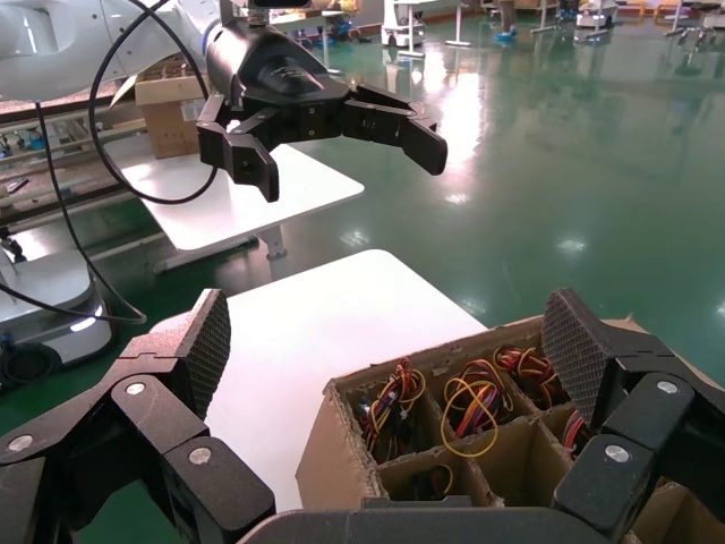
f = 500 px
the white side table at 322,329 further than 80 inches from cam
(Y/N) N
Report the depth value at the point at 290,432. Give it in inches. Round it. Around 31 inches
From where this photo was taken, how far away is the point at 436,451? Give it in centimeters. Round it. Around 44 centimeters
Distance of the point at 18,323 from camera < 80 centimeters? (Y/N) N
